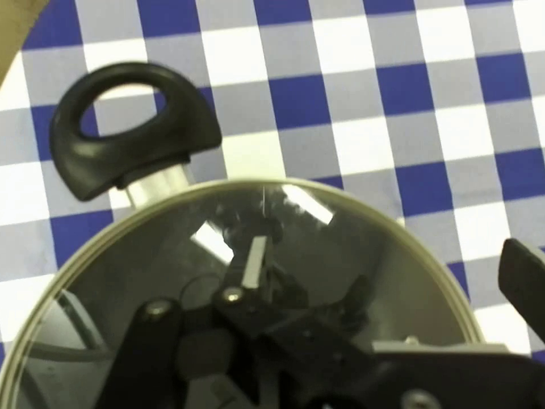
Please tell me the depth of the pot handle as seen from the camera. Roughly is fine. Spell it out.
twenty-one centimetres

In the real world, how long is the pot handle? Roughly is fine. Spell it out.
eight centimetres

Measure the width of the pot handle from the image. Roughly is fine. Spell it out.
six centimetres

